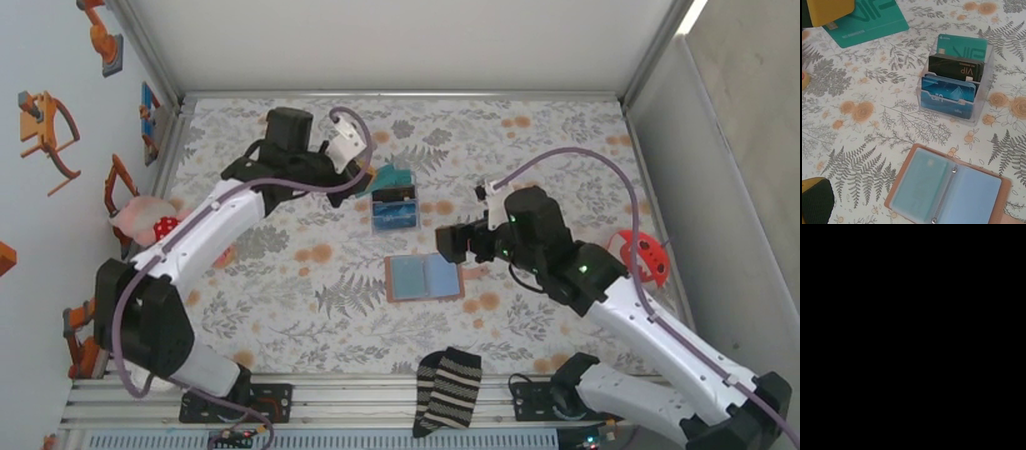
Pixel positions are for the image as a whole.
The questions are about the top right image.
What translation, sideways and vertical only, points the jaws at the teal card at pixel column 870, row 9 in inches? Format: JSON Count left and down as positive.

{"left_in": 2.5, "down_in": -2.7}

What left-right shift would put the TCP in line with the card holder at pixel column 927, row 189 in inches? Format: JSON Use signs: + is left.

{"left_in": 0.7}

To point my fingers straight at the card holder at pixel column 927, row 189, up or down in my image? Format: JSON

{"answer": "down"}

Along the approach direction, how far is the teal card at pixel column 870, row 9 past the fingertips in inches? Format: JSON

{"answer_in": 5.9}

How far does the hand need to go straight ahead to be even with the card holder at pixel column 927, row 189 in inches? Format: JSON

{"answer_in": 6.2}

